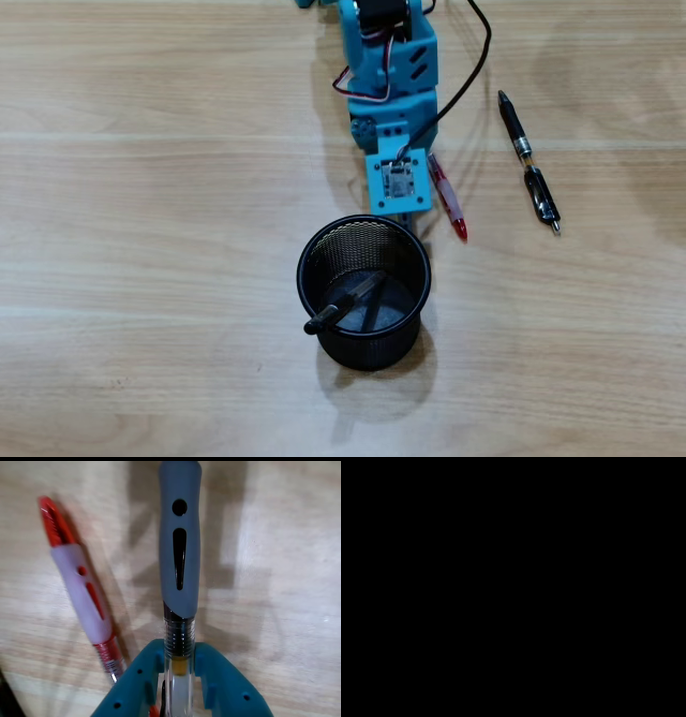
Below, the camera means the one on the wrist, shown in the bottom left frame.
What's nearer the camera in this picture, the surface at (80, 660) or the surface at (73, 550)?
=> the surface at (73, 550)
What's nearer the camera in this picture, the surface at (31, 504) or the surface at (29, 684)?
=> the surface at (31, 504)
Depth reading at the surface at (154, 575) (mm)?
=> 131 mm
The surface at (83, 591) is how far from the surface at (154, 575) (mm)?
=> 50 mm
